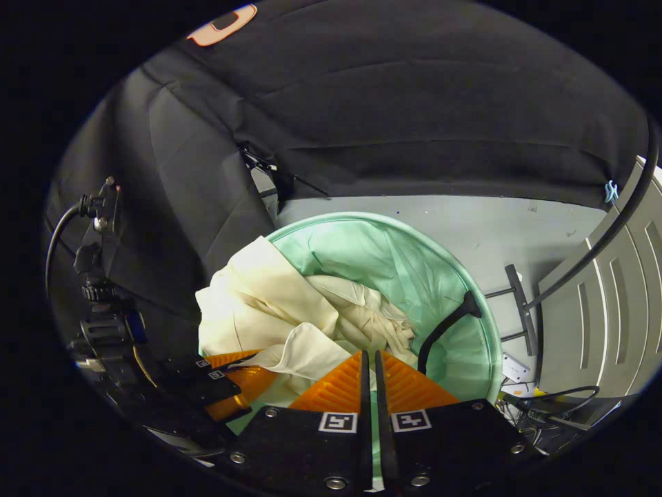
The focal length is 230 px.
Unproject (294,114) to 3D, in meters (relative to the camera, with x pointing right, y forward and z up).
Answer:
(-0.161, 0.698, 0.579)

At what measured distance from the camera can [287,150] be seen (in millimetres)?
884

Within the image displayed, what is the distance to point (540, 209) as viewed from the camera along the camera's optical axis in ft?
2.08

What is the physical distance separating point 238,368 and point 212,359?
0.04 m

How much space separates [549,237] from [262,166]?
4.411ft

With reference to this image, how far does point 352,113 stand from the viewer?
0.64 metres

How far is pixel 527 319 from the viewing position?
1.543 ft

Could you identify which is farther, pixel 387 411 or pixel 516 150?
pixel 516 150

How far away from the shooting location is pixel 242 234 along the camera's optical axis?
0.90 m

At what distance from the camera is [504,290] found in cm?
58.0

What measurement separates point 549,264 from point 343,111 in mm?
1020

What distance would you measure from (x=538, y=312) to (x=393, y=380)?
0.76 meters

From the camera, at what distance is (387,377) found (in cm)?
10.5

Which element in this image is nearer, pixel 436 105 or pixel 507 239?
pixel 436 105

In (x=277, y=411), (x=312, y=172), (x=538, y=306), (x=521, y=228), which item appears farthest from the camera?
(x=312, y=172)

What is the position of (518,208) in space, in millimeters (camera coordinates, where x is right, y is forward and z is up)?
(801, 687, 208)

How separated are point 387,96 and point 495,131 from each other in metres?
0.41

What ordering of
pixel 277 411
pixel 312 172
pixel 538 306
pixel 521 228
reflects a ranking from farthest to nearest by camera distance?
pixel 312 172 → pixel 521 228 → pixel 538 306 → pixel 277 411

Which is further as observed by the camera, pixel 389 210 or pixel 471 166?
pixel 389 210

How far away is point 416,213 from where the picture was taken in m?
0.87

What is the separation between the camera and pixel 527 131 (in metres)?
0.43

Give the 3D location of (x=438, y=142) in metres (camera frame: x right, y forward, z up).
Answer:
(0.380, 0.659, 0.454)

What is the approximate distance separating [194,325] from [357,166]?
98.6cm
